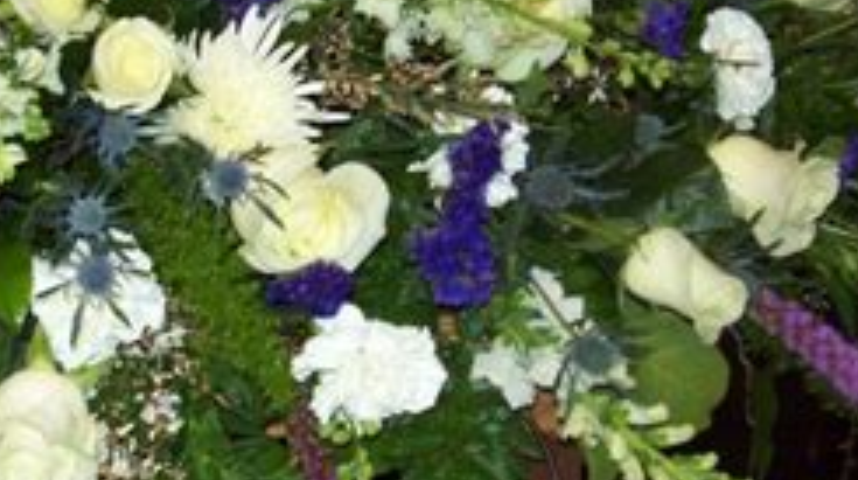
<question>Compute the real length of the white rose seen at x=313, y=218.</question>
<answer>7 centimetres</answer>
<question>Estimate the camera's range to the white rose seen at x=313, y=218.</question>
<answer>101 centimetres</answer>
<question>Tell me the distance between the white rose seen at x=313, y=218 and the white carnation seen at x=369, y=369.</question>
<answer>7 centimetres</answer>
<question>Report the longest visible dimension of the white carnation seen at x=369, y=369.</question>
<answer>7 centimetres</answer>
